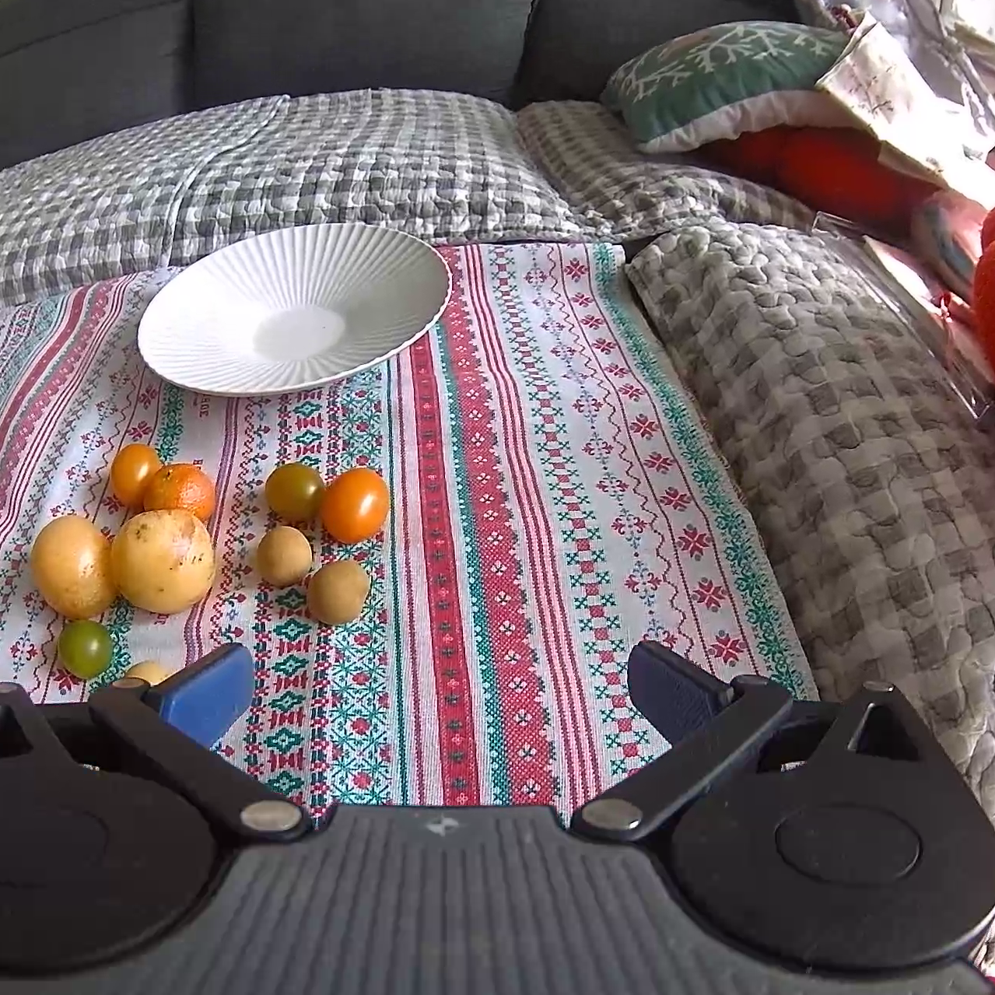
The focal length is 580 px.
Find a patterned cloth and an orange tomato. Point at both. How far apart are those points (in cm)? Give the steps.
Patterned cloth: at (568, 519), depth ≈ 28.2 cm
Orange tomato: at (356, 498), depth ≈ 26.9 cm
Gap across the image ≈ 10.3 cm
Depth gap = 28.2 - 26.9 = 1.3 cm
Straight-line distance = √(gap across the image² + depth gap²) = √(10.3² + 1.3²) = 10.4 cm
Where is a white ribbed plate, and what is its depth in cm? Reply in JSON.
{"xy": [278, 312], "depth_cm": 40.4}
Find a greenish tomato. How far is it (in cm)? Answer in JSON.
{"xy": [84, 649], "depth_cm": 22.5}
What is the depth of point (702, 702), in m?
0.09
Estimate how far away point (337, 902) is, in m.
0.04
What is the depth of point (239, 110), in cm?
69.7
